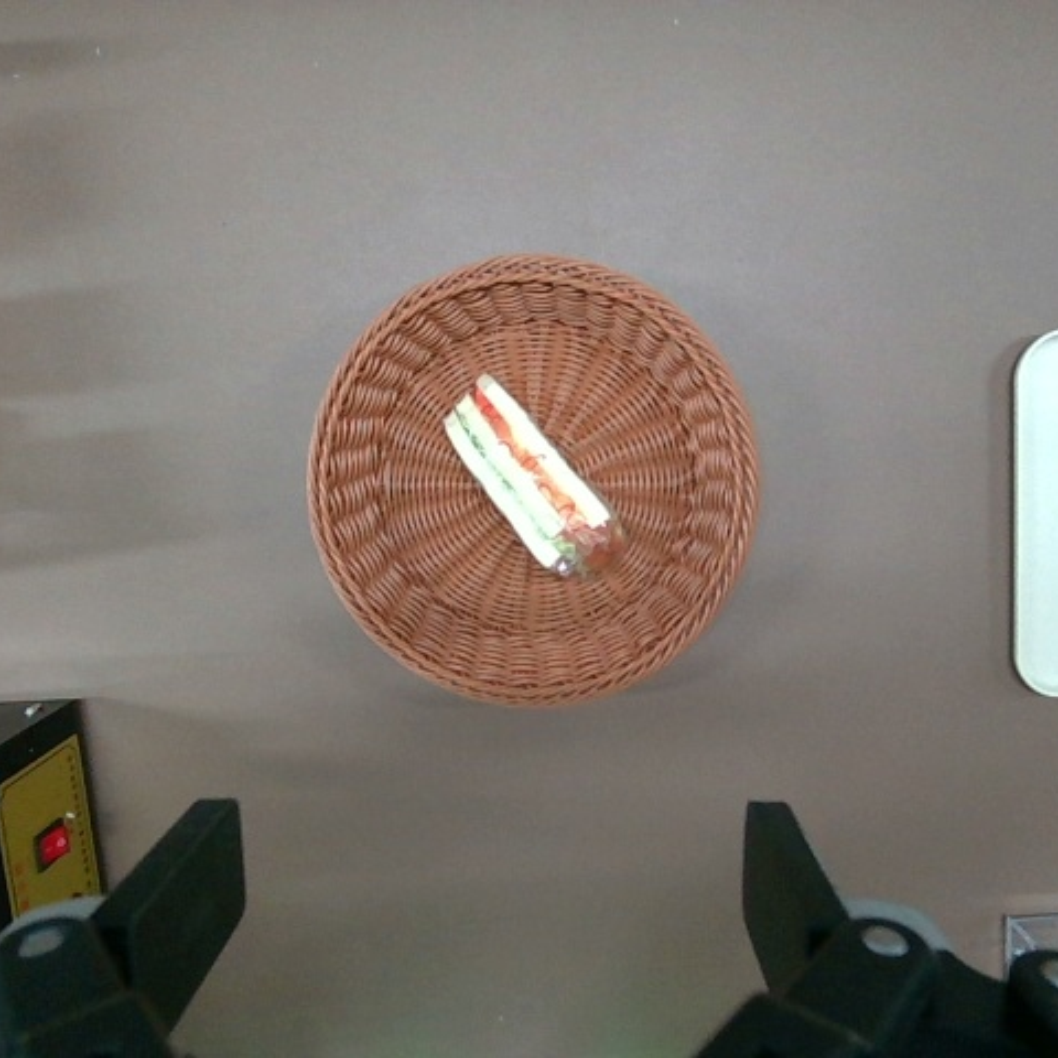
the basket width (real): 0.293 metres
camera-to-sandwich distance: 0.513 metres
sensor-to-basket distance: 0.601 metres
